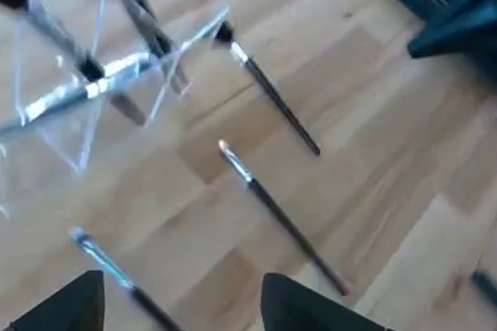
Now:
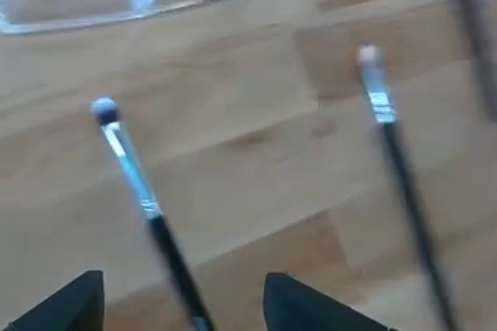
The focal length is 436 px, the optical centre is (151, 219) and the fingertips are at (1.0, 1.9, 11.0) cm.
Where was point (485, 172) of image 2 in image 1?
[322, 188]
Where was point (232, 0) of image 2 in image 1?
[132, 142]
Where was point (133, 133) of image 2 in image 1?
[100, 242]
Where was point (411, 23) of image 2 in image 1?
[242, 116]
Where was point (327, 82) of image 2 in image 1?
[206, 170]
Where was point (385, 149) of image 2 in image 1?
[255, 196]
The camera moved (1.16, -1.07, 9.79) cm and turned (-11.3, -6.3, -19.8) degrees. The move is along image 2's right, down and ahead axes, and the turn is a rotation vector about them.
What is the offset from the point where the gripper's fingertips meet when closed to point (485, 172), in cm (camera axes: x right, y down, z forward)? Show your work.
Match in image 1: (322, 188)
Lens distortion: small
Corrected for the turn = (322, 188) rotated by (11.3, 6.3, 19.8) degrees = (399, 171)
Disparity in x = 399 - 485 = -86 px
Pixels from centre = 399 - 151 = 248 px
Depth = (focal length · move right - pixels from centre · move ahead) / disparity = (436 · 1.16 - 248 · 9.79) / (-86) = (505.76 - 2427.92) / (-86) = -1922.16 / (-86) = 22.4 cm
Right of the camera ≈ 17.4 cm
Down from the camera ≈ -2.5 cm
Offset = (right, down, depth) - fingertips = (17.4, -2.5, 22.4) - (1.0, 1.9, 11.0) = (16.4, -4.4, 11.4) cm
Would the fingertips close on that exact spot? no
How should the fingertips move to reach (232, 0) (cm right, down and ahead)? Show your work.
Match in image 1: (132, 142)
Lens distortion: small
Corrected for the turn = (132, 142) rotated by (11.3, 6.3, 19.8) degrees = (224, 56)
Disparity in y = 56 - 0 = 56 px
Pixels from centre = 56 - 219 = -163 px
Depth = (focal length · move down - pixels from centre · move ahead) / disparity = (436 · (-1.07) - (-163) · 9.79) / 56 = (-466.52 - (-1595.77)) / 56 = 1129.25 / 56 = 20.2 cm
Right of the camera ≈ 3.8 cm
Down from the camera ≈ -10.3 cm
Offset = (right, down, depth) - fingertips = (3.8, -10.3, 20.2) - (1.0, 1.9, 11.0) = (2.8, -12.2, 9.2) cm
Would the fingertips close on that exact spot? no
